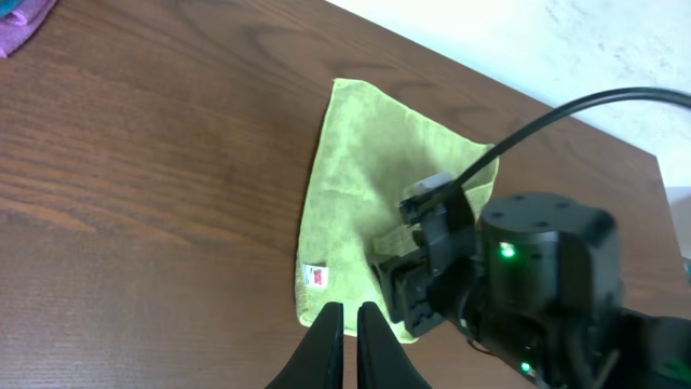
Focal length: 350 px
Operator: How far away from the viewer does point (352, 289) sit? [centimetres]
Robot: 38.8cm.
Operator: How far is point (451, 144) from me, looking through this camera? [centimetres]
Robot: 52.6cm.
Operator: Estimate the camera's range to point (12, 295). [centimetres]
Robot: 25.8cm.
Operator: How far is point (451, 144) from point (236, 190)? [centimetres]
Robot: 32.5cm.
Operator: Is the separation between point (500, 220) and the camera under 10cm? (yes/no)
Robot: No.
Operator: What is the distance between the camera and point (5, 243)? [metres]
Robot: 0.263m.
